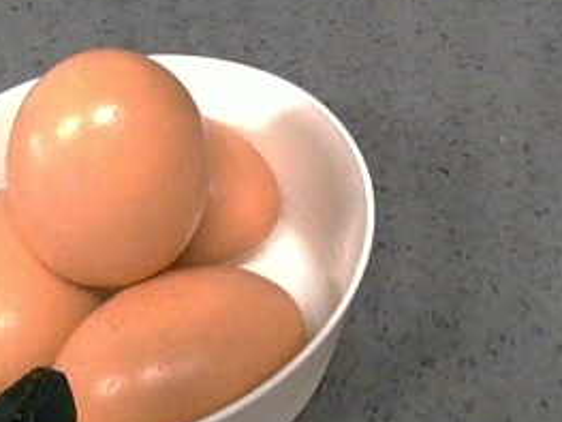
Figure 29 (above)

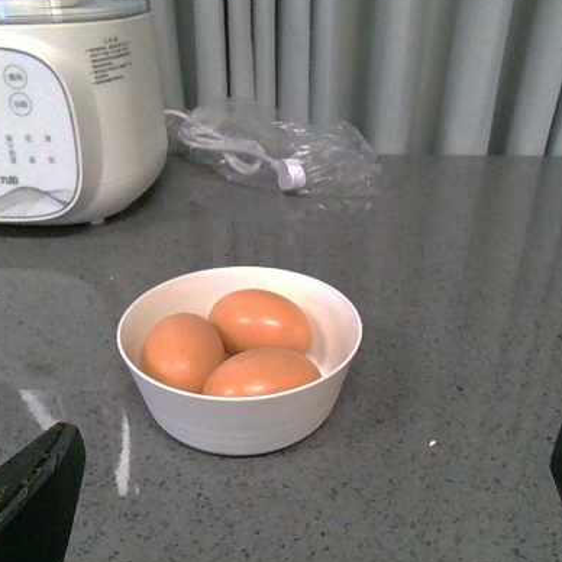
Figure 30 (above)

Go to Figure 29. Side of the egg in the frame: left.
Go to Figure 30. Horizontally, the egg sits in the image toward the left.
